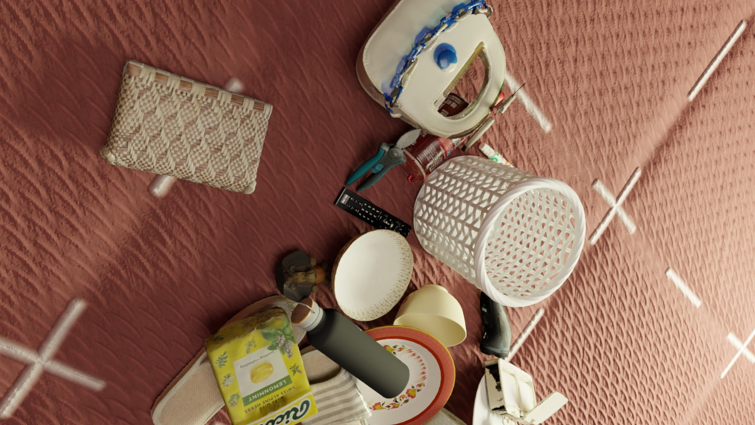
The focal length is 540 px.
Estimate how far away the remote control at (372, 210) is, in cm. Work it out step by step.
Opposite edges: (337, 195), (408, 235)
True size parallel to the image plane ~ 12.5 cm
Size in the image = sqrt((408 - 337)**2 + (235 - 195)**2) = 81 px
Distance = focal length * true size / size in the image = 540 * 12.5 / 81 = 83.3 cm
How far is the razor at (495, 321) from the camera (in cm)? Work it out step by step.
Opposite edges: (486, 295), (486, 354)
True size parallel to the image plane ~ 10.7 cm
Size in the image = 354 - 295 = 59 px
Distance = focal length * true size / size in the image = 540 * 10.7 / 59 = 97.9 cm
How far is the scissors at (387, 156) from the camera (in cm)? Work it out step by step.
Opposite edges: (345, 186), (420, 132)
True size parallel to the image plane ~ 13.1 cm
Size in the image = sqrt((420 - 345)**2 + (186 - 132)**2) = 92 px
Distance = focal length * true size / size in the image = 540 * 13.1 / 92 = 76.9 cm
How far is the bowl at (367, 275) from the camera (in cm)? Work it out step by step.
Opposite edges: (373, 230), (373, 320)
True size parallel to the image plane ~ 13.6 cm
Size in the image = 320 - 230 = 90 px
Distance = focal length * true size / size in the image = 540 * 13.6 / 90 = 81.6 cm
